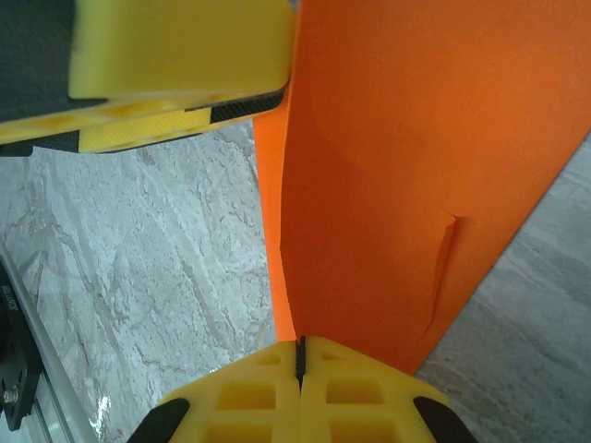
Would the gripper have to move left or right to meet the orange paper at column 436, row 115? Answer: Right
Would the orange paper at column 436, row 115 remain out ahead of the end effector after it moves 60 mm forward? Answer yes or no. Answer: No
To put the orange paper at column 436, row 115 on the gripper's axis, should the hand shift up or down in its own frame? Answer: Up
